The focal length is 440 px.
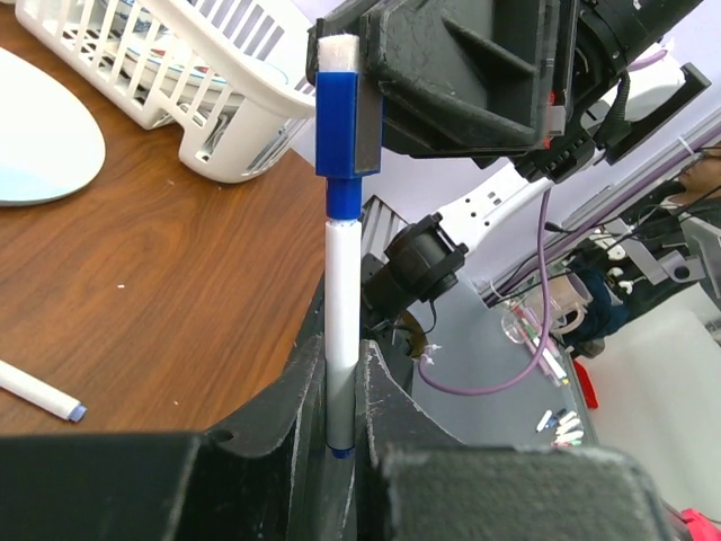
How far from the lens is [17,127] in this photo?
0.385m

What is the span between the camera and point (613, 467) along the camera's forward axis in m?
0.032

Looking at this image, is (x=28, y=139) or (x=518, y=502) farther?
(x=28, y=139)

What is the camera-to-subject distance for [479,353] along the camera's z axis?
2.381 feet

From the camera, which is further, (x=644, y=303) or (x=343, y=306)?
(x=644, y=303)

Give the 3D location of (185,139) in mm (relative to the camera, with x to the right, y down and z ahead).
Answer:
(-203, -150, 485)

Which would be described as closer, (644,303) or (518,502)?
(518,502)

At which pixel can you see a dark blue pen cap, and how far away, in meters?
[338,124], 0.095 meters

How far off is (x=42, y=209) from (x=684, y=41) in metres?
0.815

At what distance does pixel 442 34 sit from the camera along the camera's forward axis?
119mm

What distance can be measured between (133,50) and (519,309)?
0.794m

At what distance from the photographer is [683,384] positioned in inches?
90.66

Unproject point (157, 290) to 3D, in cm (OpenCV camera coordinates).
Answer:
(-18.8, 1.4, 38.9)

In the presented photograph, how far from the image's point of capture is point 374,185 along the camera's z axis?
82.8 cm

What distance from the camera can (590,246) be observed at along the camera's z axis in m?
1.344

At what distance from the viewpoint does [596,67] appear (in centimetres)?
23.1

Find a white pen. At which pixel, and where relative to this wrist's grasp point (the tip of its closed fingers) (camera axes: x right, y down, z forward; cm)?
[341, 306], offset (0.2, -1.6, -3.6)

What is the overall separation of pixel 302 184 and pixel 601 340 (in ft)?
4.465

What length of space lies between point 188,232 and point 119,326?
0.142 metres
